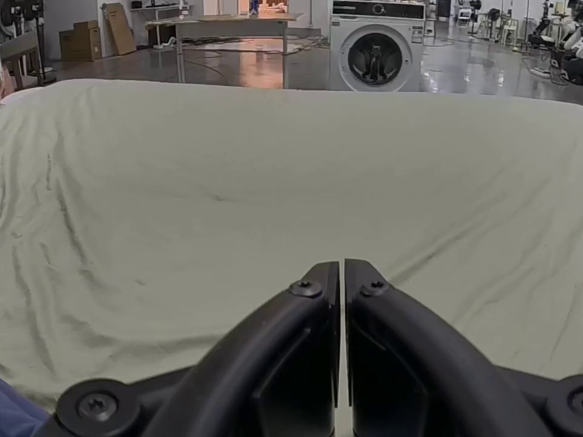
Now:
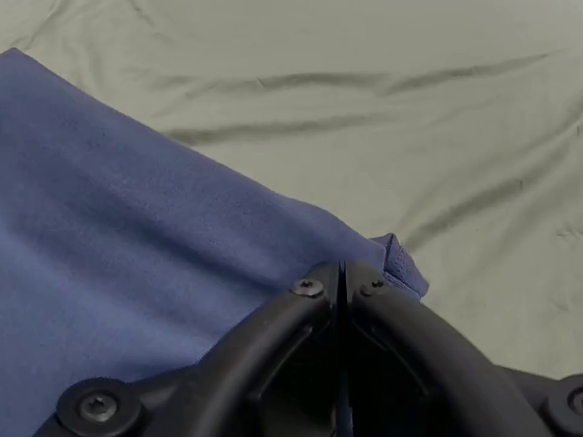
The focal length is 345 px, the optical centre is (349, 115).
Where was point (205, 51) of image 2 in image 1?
[124, 301]
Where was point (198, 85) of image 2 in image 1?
[120, 347]
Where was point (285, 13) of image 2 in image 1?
[192, 239]
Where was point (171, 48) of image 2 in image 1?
[99, 296]
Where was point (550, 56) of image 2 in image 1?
[442, 249]
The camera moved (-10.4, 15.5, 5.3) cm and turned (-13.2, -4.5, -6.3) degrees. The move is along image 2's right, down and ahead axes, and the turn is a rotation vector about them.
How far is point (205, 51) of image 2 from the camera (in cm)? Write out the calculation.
Same point in image 1: (124, 301)
Lens distortion: too large to triangulate
Estimated depth ≈ 27.7 cm
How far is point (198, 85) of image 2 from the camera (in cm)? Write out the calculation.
Same point in image 1: (120, 347)
Lens distortion: too large to triangulate
Estimated depth ≈ 23.1 cm
